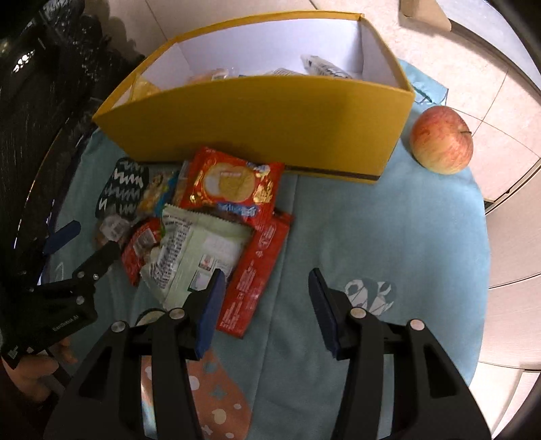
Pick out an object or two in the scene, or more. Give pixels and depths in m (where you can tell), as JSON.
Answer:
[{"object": "red packet", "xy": [254, 274], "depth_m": 0.170}, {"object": "apple", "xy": [441, 139]}]

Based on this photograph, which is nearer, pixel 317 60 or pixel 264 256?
pixel 264 256

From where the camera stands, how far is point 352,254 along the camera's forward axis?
0.579 ft

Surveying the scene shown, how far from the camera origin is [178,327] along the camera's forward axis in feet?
0.22

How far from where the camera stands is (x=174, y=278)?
158 millimetres

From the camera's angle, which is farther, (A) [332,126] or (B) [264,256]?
(B) [264,256]

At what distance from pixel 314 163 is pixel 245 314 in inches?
5.87

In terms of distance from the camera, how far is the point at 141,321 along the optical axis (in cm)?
18.6

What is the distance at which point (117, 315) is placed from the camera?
0.629 ft

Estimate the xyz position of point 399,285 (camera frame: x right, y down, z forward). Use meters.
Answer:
(0.120, 0.059, 0.156)

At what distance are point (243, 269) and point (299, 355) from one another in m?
0.09

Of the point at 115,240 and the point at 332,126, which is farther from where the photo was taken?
the point at 115,240

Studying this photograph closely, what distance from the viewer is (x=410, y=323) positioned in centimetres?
6.1

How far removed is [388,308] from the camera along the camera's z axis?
5.96 inches

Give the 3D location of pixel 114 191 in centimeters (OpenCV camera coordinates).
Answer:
(-24.4, -4.7, 26.2)

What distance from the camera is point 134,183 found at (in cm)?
26.3

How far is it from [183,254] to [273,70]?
0.33 metres

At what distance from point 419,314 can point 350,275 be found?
8.3cm
